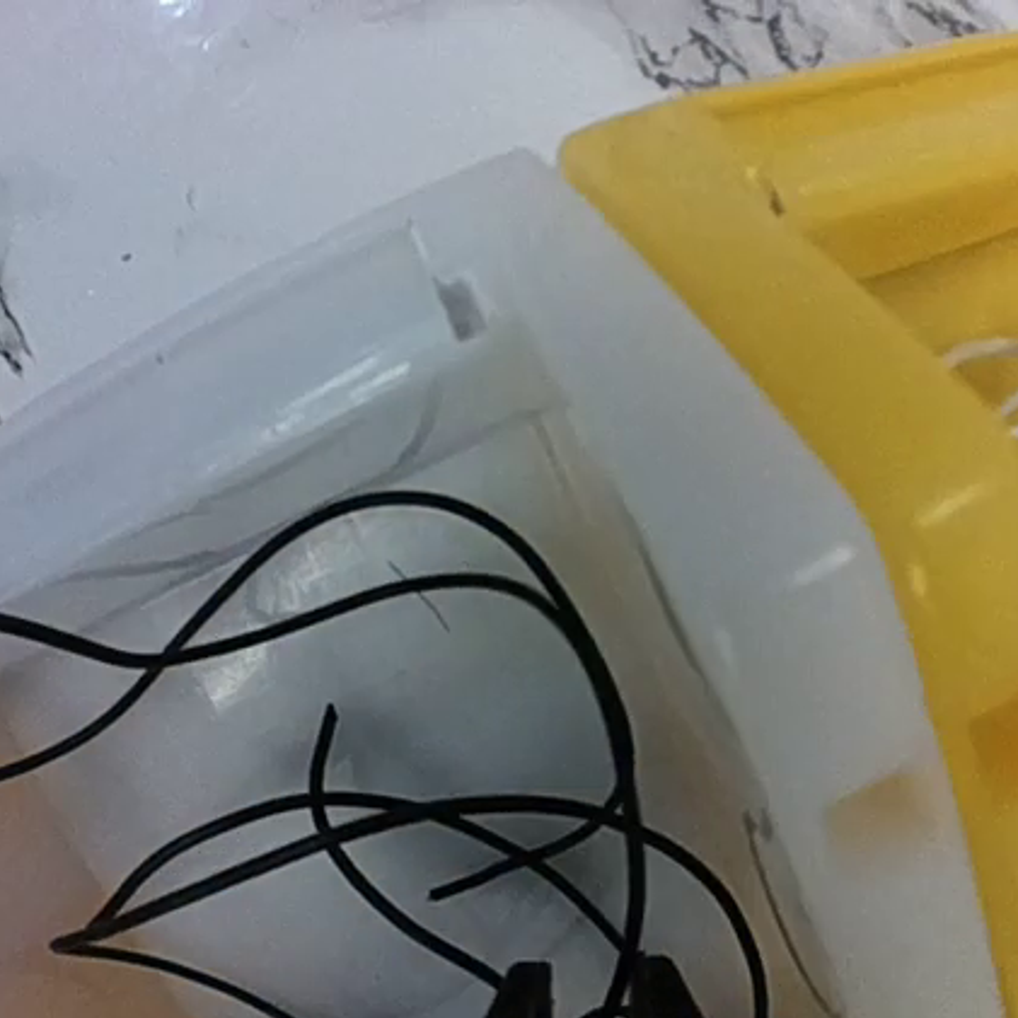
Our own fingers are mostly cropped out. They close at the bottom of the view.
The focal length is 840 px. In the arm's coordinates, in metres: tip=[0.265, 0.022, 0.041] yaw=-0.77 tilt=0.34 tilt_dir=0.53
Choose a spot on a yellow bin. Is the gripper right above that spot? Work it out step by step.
Yellow bin: pixel (859, 218)
Going straight down, the gripper lands at: (573, 886)
Error right in the picture ~ 0.026 m
Error up in the picture ~ 0.088 m
Picture right, in the arm's axes = (cos(yaw), sin(yaw)) = (cos(-0.77), sin(-0.77)) = (0.718, -0.696)
Picture up, in the arm's axes = (-sin(yaw), cos(yaw)) = (0.696, 0.718)
Move = error right * picture right + error up * picture up = 0.026 * (0.718, -0.696) + 0.088 * (0.696, 0.718) = (0.080, 0.045) m
Goal = tip + move = (0.265, 0.022) + (0.080, 0.045) = (0.345, 0.067) m
Distance to move = sqrt(0.080**2 + 0.045**2) = 0.092 m
Lined up (within 0.02 m)? 0.092 >= 0.02, so no
